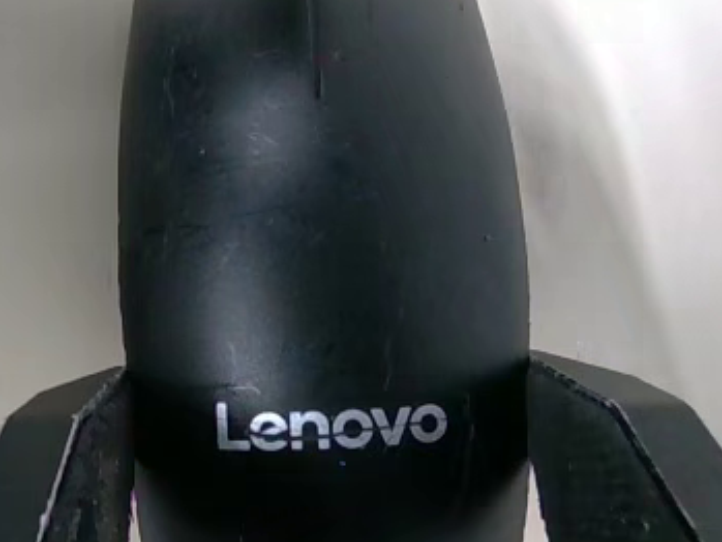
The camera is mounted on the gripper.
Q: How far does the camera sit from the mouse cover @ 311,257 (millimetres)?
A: About 91 millimetres.
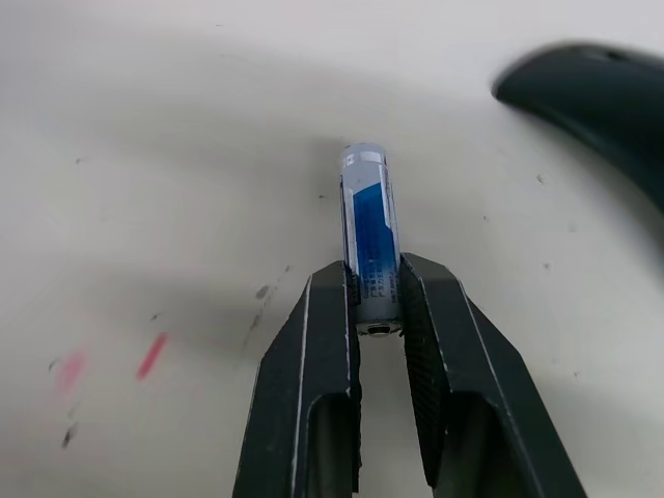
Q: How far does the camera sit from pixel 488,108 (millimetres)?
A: About 154 millimetres.
